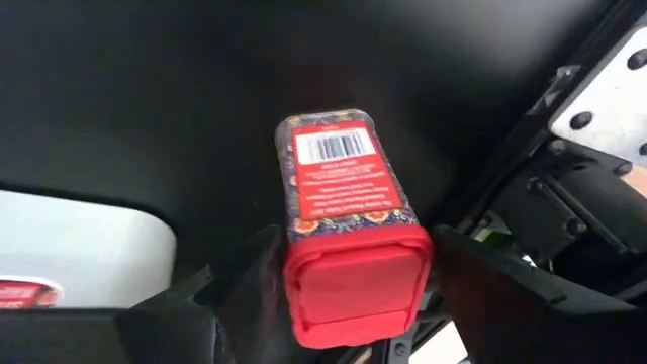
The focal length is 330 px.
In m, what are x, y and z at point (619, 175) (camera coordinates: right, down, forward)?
(0.162, -0.005, 0.183)

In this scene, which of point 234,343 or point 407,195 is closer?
point 234,343

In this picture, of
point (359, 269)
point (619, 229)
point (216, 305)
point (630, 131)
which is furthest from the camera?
point (630, 131)

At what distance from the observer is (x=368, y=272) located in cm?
9.4

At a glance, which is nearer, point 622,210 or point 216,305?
point 216,305

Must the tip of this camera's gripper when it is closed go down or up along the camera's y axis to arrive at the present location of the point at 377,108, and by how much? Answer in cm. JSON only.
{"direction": "up", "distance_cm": 5.5}

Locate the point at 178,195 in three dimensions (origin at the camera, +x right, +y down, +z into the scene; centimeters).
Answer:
(-8.4, 0.6, 17.8)

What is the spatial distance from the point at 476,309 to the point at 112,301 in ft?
0.457

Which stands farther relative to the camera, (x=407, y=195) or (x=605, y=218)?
(x=407, y=195)

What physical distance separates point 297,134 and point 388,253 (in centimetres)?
6.4

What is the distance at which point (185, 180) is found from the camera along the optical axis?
0.565 ft

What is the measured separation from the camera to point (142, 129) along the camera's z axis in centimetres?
15.0

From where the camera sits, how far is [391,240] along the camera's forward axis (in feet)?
0.303

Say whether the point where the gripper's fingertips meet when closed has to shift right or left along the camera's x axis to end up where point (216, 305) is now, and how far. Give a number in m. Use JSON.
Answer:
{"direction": "left", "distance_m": 0.032}

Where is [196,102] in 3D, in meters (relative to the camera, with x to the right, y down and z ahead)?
(-0.060, -0.036, 0.145)

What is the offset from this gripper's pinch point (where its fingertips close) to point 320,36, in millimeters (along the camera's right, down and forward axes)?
(-15, -78, 24)

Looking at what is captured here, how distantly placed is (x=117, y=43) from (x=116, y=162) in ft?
0.196

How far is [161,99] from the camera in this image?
14.2 cm

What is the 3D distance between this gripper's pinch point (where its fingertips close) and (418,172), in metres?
0.095

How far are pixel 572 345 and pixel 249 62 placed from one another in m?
0.135

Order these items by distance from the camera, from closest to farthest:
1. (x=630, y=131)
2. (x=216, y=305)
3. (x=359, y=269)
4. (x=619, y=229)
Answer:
(x=216, y=305)
(x=359, y=269)
(x=619, y=229)
(x=630, y=131)

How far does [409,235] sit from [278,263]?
0.042 m

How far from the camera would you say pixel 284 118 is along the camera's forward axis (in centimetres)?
15.6

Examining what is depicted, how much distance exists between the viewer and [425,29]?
0.138m

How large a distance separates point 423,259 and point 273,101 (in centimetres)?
9.6

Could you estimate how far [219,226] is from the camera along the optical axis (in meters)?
0.198

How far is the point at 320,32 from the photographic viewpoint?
0.435 ft
